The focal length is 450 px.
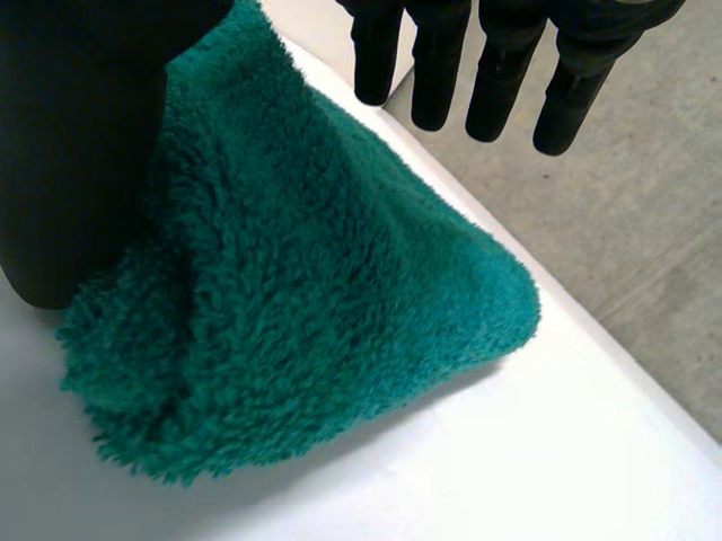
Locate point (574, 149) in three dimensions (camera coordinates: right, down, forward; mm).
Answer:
(329, -178, 669)

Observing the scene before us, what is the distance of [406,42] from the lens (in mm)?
819

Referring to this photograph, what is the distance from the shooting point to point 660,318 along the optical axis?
0.576 meters

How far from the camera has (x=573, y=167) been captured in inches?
26.26

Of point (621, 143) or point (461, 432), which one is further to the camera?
point (621, 143)

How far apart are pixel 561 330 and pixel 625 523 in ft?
0.718

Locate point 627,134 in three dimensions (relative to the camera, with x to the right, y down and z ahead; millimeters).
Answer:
(384, -188, 625)

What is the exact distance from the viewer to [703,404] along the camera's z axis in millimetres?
539

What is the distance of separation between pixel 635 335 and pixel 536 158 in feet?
0.989

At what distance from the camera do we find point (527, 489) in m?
0.172

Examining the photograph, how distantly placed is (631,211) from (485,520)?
597mm

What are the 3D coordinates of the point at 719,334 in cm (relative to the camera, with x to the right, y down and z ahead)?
(44.1, 8.2, 53.6)

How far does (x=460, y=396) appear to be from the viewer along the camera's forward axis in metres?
0.196

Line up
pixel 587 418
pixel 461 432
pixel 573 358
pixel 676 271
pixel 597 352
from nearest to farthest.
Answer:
pixel 461 432, pixel 587 418, pixel 573 358, pixel 597 352, pixel 676 271

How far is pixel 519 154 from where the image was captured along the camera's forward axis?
0.723 meters

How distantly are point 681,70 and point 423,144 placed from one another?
0.400 m

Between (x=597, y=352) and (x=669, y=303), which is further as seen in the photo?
(x=669, y=303)

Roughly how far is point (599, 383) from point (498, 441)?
0.210m

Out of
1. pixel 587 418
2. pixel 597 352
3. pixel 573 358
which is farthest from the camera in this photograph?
pixel 597 352

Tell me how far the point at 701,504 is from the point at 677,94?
21.08 inches

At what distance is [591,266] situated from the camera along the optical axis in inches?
25.02

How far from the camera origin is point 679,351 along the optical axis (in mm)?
559

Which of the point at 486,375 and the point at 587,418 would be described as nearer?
the point at 486,375
